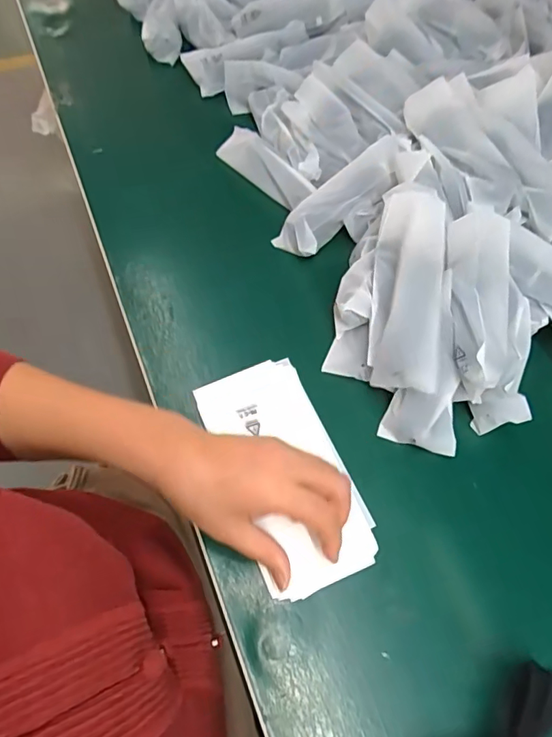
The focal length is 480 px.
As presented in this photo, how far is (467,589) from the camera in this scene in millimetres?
363

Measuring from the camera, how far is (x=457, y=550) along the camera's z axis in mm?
379

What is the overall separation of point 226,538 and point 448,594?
182 millimetres

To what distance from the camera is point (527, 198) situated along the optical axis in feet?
1.448

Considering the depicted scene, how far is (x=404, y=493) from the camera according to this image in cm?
39.1

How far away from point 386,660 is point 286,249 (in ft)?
1.193

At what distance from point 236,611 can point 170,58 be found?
60.9cm

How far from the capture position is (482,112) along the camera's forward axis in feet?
1.473

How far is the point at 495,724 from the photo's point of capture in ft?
1.035

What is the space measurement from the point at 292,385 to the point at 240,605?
174mm

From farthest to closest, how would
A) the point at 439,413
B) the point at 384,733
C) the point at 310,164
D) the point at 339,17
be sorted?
the point at 339,17, the point at 310,164, the point at 439,413, the point at 384,733

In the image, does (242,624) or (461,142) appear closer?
(242,624)

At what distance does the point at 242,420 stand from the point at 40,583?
0.201 metres

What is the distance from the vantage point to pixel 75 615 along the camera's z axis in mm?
209

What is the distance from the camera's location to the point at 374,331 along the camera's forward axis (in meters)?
0.400

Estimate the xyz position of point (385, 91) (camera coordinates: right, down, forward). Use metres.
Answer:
(0.118, -0.296, 0.520)

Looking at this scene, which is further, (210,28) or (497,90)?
(210,28)

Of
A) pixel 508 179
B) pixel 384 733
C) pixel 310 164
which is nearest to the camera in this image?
pixel 384 733

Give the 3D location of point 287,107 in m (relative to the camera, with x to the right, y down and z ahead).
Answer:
(0.014, -0.277, 0.523)

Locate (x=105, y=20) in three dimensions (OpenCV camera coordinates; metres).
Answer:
(-0.212, -0.432, 0.627)

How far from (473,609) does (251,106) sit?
0.552m

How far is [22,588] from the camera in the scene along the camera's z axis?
20.5 centimetres

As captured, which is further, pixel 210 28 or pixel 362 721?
pixel 210 28
